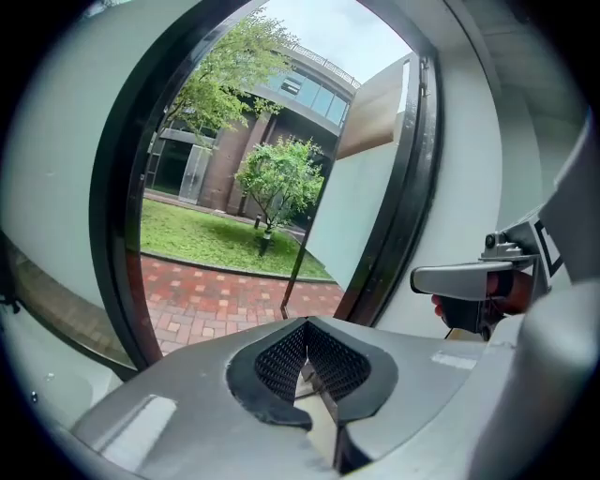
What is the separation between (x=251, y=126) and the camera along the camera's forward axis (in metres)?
5.10

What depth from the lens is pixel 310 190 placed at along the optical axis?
10.410 ft

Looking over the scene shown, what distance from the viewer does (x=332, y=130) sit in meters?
5.77

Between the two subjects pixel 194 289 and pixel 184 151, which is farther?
pixel 184 151

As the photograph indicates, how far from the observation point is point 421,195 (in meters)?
0.45

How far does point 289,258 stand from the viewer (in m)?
3.12

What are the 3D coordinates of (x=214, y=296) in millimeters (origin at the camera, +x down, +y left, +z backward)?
(594, 932, -1298)

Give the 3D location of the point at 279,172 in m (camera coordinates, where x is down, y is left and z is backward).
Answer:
(-1.493, 0.486, -2.862)

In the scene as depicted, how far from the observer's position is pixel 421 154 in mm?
427

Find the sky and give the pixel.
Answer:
(347,42)

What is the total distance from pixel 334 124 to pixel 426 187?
302.32 inches

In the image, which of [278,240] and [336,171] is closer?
[336,171]

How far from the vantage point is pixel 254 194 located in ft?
10.78

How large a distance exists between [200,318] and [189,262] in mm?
953

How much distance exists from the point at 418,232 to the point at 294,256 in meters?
2.99

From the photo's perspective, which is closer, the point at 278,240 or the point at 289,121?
the point at 278,240

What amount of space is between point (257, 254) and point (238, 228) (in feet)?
6.31

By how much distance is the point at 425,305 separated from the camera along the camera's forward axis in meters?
0.40
